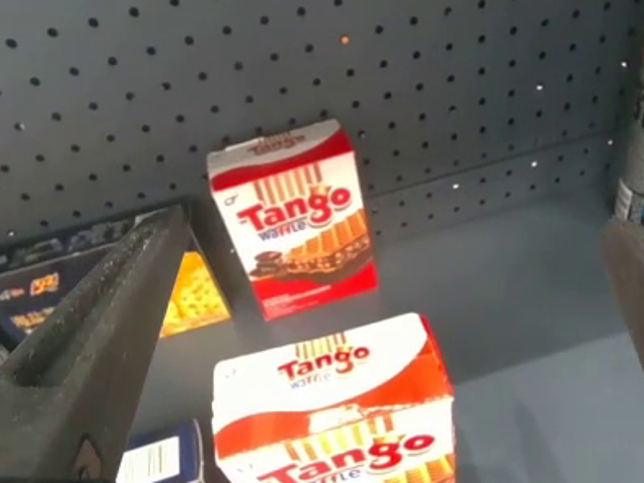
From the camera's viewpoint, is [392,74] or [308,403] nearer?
[308,403]

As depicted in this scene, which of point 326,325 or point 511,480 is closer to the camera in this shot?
point 511,480

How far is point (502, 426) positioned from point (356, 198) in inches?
7.26

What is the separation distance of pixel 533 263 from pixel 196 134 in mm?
287

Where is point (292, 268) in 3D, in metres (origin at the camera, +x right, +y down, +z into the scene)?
(-0.022, 0.021, 0.412)

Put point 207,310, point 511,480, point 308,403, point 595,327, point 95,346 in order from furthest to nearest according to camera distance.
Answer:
1. point 207,310
2. point 595,327
3. point 511,480
4. point 308,403
5. point 95,346

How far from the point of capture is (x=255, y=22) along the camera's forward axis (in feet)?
1.153

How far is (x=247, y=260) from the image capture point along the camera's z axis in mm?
399

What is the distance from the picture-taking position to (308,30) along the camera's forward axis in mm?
361

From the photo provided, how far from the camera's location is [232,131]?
1.296ft

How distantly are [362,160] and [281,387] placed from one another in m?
0.249

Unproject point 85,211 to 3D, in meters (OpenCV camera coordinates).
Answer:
(-0.177, -0.022, 0.409)

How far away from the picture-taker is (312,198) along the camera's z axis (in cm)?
37.6

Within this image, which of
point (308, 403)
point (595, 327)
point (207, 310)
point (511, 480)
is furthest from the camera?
point (207, 310)

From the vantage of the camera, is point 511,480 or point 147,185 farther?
point 147,185

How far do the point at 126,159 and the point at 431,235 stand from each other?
0.859 feet

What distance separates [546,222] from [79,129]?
38.2cm

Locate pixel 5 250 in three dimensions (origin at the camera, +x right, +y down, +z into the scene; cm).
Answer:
(-23.4, 0.7, 40.5)

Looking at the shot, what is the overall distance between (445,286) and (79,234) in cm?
28.6

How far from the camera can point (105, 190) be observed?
1.319ft

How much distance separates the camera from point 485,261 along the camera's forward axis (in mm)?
445

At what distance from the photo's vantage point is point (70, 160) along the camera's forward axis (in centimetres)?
38.2

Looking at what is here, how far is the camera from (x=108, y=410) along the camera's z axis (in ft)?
0.279
